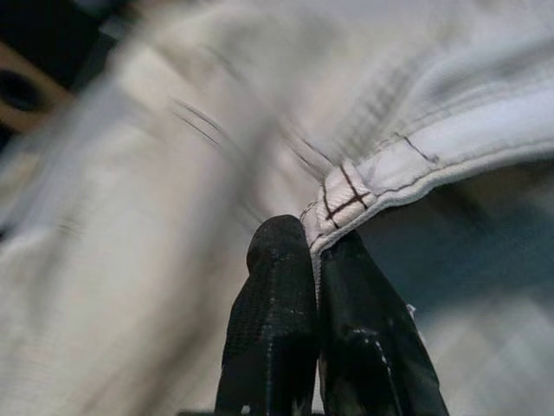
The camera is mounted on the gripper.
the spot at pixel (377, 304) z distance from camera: 2.4 inches
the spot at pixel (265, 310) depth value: 2.4 inches
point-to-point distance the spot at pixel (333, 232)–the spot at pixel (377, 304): 0.7 inches
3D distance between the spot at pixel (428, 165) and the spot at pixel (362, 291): 1.2 inches
